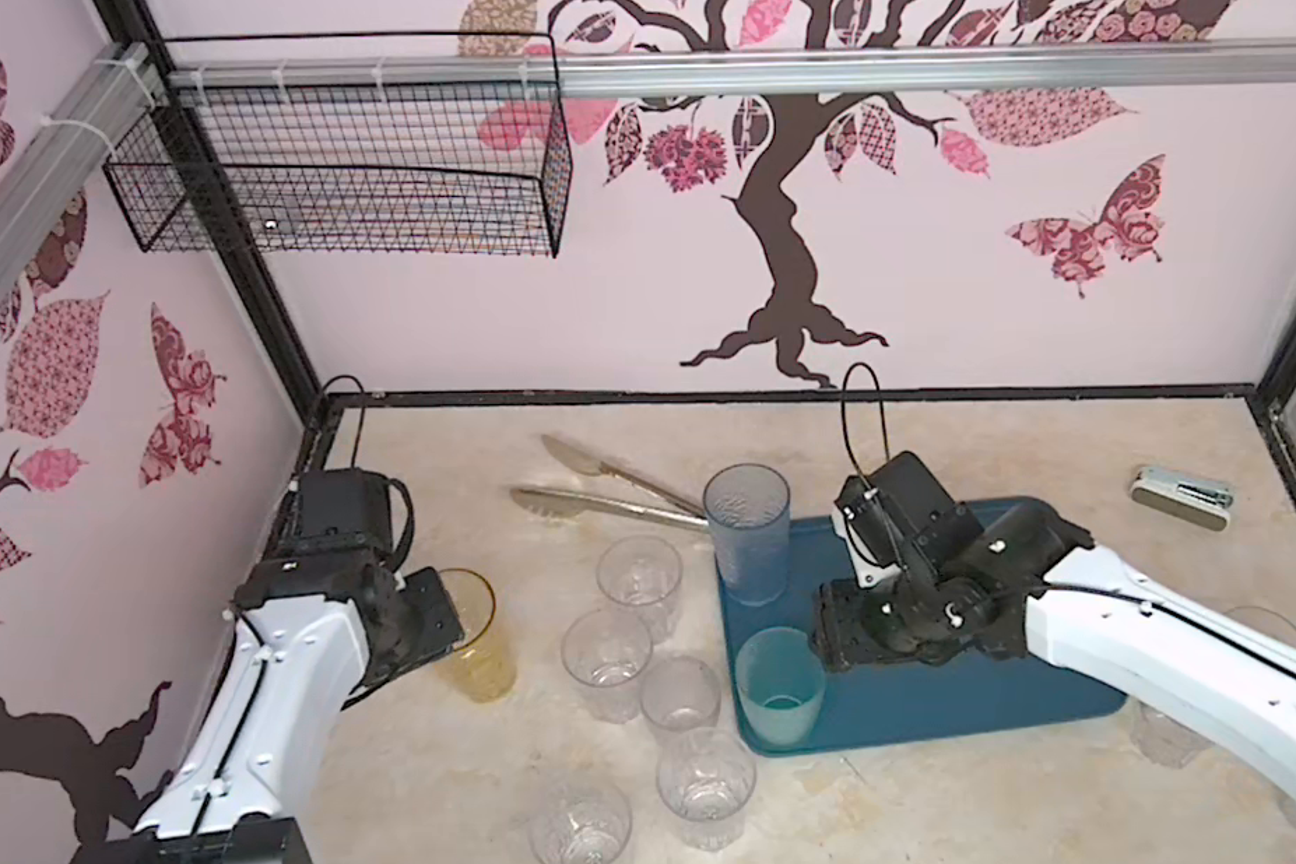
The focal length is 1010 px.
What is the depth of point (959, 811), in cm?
90.8
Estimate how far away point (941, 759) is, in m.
0.941
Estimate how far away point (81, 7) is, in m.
0.855
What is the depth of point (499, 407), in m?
1.251
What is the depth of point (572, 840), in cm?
88.1
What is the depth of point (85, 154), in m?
0.807
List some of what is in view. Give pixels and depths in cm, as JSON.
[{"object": "tall frosted blue cup", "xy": [748, 504], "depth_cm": 101.2}, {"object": "metal tongs", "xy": [621, 491], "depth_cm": 113.7}, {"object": "black wire basket", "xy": [462, 171], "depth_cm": 82.2}, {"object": "small white black device", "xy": [1205, 504], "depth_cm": 110.7}, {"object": "clear ribbed short glass", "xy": [580, 831], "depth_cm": 88.6}]
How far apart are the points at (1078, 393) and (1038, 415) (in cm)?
6.3
